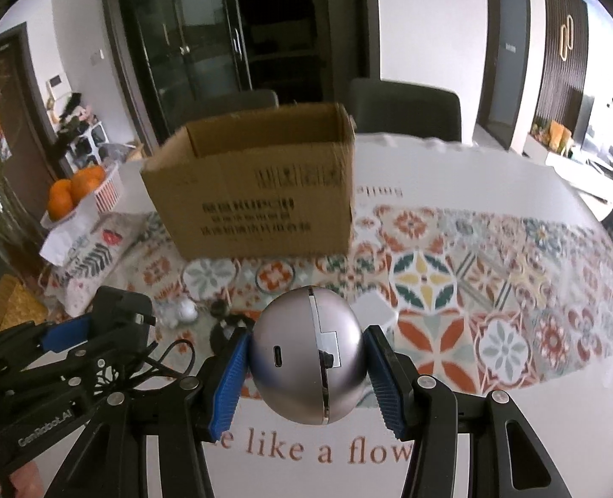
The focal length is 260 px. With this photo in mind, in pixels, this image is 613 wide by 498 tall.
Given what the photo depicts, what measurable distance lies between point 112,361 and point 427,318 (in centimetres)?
28.6

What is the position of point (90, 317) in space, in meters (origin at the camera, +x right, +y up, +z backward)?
(-0.154, -0.046, -0.135)

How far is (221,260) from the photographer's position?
34.6cm

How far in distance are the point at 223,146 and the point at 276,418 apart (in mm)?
366

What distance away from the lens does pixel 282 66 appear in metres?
2.625

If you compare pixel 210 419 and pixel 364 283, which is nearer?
pixel 210 419

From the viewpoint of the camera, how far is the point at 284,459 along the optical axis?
0.175 meters

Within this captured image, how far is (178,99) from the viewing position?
1375 millimetres

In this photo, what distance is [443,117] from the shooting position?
0.657 metres

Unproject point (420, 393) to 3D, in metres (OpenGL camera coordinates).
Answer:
(0.036, -0.045, -0.068)

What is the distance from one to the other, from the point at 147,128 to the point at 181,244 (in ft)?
5.545

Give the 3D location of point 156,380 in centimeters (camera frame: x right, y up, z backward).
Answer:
(-16.7, -14.3, -22.9)

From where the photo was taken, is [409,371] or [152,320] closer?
[409,371]

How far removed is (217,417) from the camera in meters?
0.064

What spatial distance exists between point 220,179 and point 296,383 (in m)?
0.214

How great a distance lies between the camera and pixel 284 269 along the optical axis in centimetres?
32.5

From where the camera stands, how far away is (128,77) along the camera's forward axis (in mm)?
1119

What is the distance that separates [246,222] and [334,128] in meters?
0.183

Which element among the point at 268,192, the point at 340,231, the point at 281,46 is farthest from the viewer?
the point at 281,46

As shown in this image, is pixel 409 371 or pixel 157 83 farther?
pixel 157 83

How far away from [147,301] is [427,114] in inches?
32.94

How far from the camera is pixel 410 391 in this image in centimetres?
6.8

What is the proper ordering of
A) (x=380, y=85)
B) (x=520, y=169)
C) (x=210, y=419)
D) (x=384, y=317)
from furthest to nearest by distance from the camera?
(x=380, y=85), (x=520, y=169), (x=384, y=317), (x=210, y=419)
